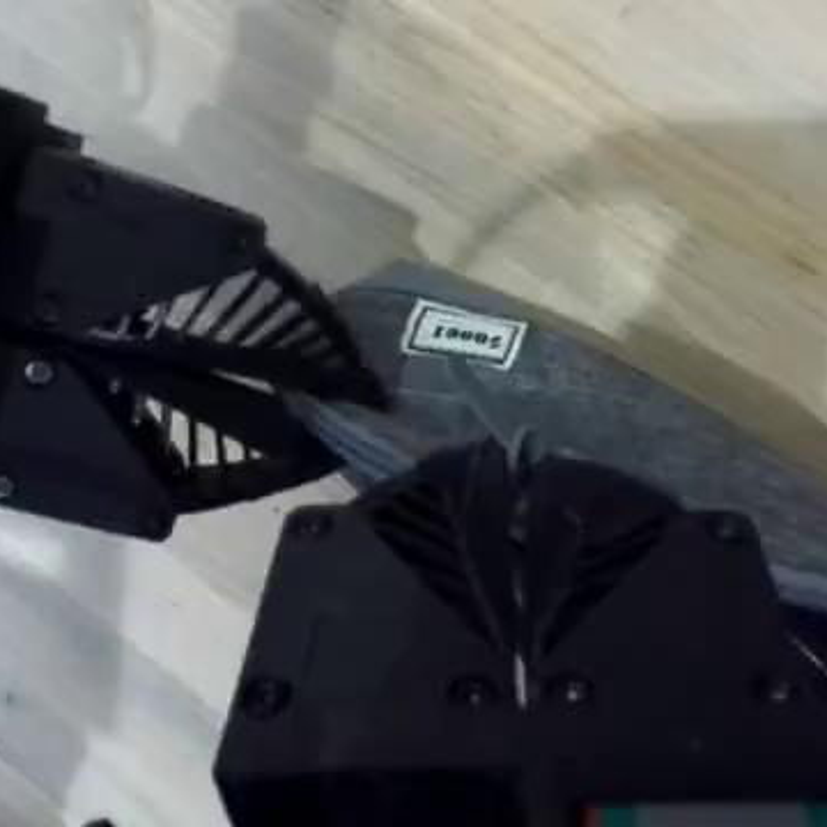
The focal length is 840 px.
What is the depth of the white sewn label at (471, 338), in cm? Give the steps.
Real span ≈ 3.6 cm
Endpoints: (408, 324), (517, 349)
Span in pixels = sqrt((517 - 408)^2 + (349 - 324)^2) = 112 px
Depth = focal length * real span / span in pixels = 840 * 3.6 / 112 = 27.0 cm
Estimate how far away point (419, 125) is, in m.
0.297
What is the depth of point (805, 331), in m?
0.285
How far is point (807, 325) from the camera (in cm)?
28.4
